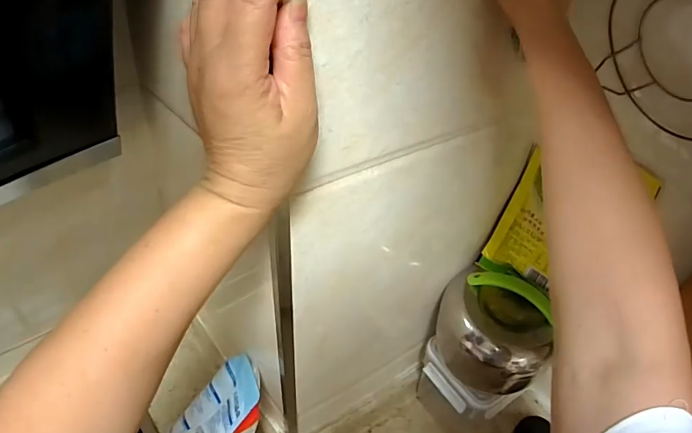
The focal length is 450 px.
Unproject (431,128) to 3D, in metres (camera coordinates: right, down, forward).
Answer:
(0.065, -0.067, 0.333)

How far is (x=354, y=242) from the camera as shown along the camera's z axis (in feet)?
1.152

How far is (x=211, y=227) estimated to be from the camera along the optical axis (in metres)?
0.215

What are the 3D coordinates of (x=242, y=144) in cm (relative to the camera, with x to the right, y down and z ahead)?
(-4.8, -3.4, 20.6)

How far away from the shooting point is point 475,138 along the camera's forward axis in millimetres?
380

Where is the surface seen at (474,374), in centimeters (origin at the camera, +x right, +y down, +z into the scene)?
(14.7, 17.4, 47.0)

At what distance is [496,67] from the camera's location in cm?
33.6

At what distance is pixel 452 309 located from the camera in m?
0.458

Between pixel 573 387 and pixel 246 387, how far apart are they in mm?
357

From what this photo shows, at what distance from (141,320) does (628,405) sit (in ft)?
0.777

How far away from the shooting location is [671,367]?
0.554 ft

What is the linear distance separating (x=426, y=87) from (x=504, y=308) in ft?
0.859

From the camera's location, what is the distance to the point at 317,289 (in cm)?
35.2

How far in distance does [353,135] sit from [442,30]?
0.319ft

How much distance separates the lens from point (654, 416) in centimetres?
15.3

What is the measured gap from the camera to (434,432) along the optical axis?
553 millimetres

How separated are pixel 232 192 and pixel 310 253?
11.1 cm
